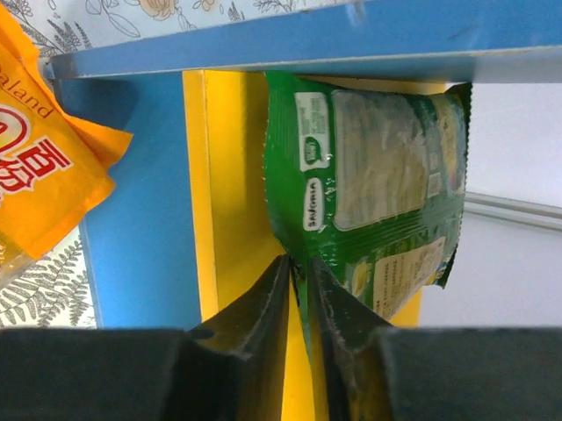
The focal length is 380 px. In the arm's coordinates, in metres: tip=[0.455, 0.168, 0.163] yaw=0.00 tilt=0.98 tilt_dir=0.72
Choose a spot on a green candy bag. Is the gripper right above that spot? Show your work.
Green candy bag: pixel (371, 202)
Spot straight below the gripper: (127, 199)
Gap right in the picture ≈ 0.040 m
Gap up in the picture ≈ 0.017 m
Picture right, in the arm's axes = (cos(yaw), sin(yaw)) = (cos(0.00), sin(0.00)) = (1.000, 0.000)
Picture up, in the arm's axes = (-sin(yaw), cos(yaw)) = (0.000, 1.000)
Move = gap right × picture right + gap up × picture up = 0.040 × (1.000, 0.000) + 0.017 × (0.000, 1.000) = (0.040, 0.017) m
Target = tip + move = (0.455, 0.168) + (0.040, 0.017) = (0.495, 0.185) m
Length of the move = √(0.040² + 0.017²) = 0.043 m
Lined up (within 0.02 m)? 0.043 ≥ 0.02, so no
